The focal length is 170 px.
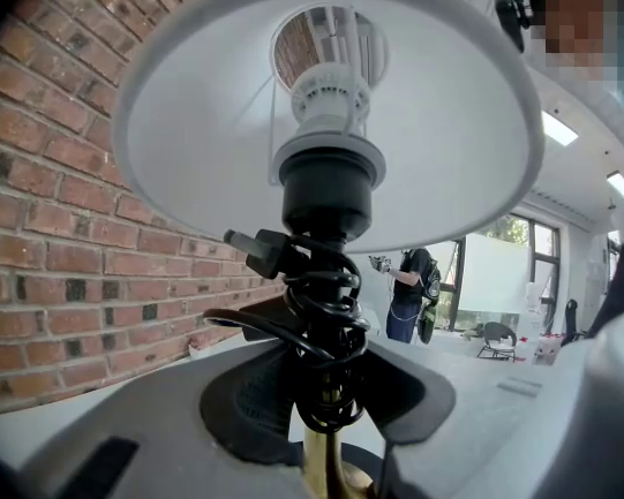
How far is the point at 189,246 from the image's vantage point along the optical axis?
450 mm

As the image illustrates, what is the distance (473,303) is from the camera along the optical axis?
213.7 centimetres

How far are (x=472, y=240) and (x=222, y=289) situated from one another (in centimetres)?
349.4

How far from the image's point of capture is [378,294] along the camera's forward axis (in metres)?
2.159

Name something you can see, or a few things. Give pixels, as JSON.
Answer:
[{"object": "brass stem", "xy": [331, 485]}, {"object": "black cord", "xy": [318, 305]}, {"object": "white shade", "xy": [186, 134]}]

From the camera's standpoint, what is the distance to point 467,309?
84.96 inches

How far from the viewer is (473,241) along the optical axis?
2.272 meters

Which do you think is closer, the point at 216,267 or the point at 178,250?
the point at 178,250

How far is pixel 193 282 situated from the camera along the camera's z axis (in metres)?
0.475

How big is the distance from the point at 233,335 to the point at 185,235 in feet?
1.569

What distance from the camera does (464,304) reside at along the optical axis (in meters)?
2.189

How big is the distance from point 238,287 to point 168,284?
31.1 cm

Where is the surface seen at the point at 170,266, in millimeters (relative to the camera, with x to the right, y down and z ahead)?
(-377, 44, 397)

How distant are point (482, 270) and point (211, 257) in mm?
3580

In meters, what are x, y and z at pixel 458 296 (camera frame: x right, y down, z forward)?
(2.353, 0.763, 2.214)

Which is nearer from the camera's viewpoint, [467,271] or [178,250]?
[178,250]

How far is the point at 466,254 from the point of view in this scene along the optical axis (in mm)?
2285
